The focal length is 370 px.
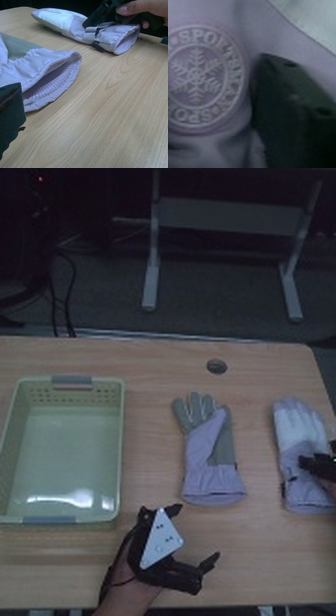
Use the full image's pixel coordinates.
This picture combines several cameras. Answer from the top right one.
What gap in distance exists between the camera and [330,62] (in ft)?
0.322

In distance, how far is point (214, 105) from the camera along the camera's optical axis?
0.087 metres

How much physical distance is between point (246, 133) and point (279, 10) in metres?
0.032

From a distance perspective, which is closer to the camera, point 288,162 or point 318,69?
point 288,162

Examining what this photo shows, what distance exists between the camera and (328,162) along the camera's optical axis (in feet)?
0.242

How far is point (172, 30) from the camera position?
0.085 metres

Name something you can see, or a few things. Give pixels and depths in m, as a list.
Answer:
- round embossed snowflake badge (195, 74): 0.085 m

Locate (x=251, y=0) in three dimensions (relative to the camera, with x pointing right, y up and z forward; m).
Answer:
(0.000, 0.021, 0.092)

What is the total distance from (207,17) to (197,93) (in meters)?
0.018

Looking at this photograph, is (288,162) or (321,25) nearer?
(288,162)

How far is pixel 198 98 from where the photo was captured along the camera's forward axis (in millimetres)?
86

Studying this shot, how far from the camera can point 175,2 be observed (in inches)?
3.43

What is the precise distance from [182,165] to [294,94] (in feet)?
0.101

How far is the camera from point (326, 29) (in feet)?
0.317

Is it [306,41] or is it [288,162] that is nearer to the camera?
[288,162]

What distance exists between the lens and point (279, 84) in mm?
81

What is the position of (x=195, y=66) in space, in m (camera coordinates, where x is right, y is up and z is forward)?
(-0.013, 0.004, 0.085)
